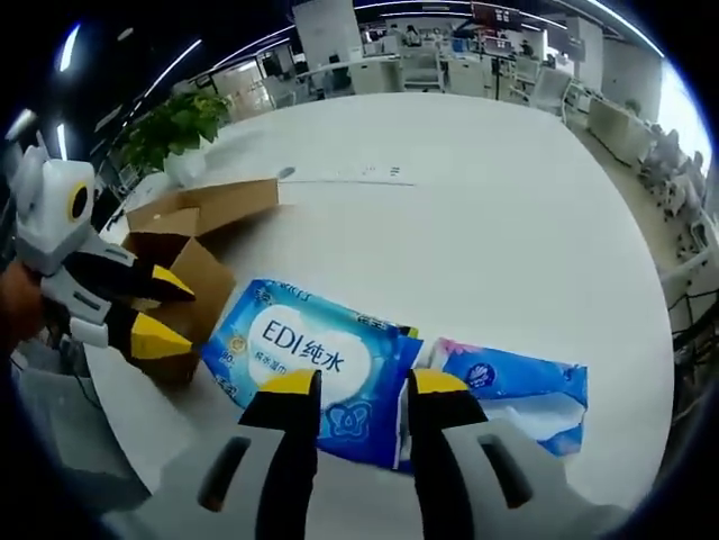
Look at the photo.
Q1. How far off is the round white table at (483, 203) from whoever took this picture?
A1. 278 mm.

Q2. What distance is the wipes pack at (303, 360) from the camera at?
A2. 166 mm.

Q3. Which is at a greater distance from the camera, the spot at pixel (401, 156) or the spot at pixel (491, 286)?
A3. The spot at pixel (401, 156).

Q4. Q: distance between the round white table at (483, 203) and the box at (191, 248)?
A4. 357 mm.

